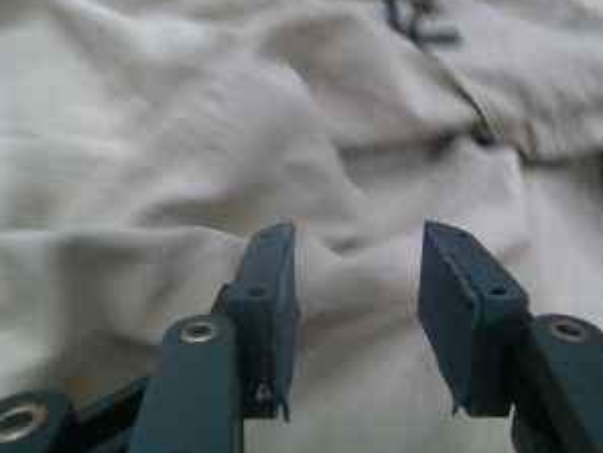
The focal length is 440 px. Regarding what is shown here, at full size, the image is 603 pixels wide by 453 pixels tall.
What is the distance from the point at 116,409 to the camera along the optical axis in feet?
0.22

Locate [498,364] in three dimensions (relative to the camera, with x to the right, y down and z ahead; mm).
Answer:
(34, 24, 73)

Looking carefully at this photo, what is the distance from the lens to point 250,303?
75mm

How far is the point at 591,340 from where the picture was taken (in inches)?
2.55

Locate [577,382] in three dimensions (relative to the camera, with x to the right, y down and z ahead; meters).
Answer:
(0.037, 0.021, 0.056)

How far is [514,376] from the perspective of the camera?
7.1 cm

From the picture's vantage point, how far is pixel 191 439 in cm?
5.1

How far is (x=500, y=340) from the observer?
7.2 centimetres

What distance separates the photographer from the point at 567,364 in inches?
2.35

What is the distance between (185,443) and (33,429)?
21 millimetres

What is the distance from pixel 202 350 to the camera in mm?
66

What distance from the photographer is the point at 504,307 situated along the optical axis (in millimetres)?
71

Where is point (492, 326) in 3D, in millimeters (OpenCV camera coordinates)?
(32, 17, 72)
